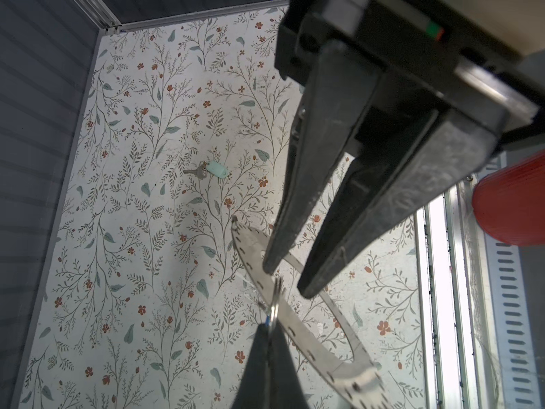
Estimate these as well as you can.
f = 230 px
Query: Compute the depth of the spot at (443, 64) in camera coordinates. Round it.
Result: 0.07m
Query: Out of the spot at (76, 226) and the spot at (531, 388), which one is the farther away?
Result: the spot at (76, 226)
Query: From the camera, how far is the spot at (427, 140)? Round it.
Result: 0.07m
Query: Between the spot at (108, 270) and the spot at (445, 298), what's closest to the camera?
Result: the spot at (445, 298)
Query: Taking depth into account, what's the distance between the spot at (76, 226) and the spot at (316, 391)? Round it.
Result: 0.55m
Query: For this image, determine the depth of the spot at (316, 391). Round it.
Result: 0.35m
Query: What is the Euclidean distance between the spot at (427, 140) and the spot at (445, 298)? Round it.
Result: 0.37m
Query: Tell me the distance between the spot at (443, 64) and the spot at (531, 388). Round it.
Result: 0.45m
